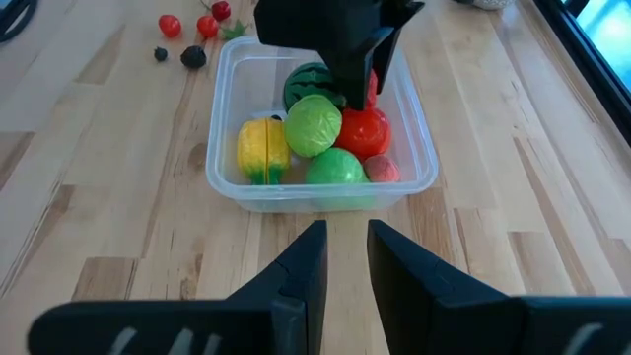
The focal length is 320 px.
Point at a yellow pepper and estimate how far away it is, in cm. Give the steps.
Pixel: (261, 144)
Edges: (238, 150), (289, 150)
Apparent span = 289 − 238 = 51 px
Actual span ≈ 4.3 cm
Depth = focal length × actual span ÷ apparent span = 320 × 4.3 ÷ 51 = 27.0 cm
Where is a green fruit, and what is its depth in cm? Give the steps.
Pixel: (312, 123)
Edges: (290, 145), (334, 105)
Apparent span = √((334 − 290)² + (145 − 105)²) = 59 px
Actual span ≈ 4.8 cm
Depth = focal length × actual span ÷ apparent span = 320 × 4.8 ÷ 59 = 26.0 cm
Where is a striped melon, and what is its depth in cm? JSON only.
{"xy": [310, 80], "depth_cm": 29.6}
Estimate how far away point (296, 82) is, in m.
0.301
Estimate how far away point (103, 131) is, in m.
0.315
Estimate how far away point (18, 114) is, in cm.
31.5
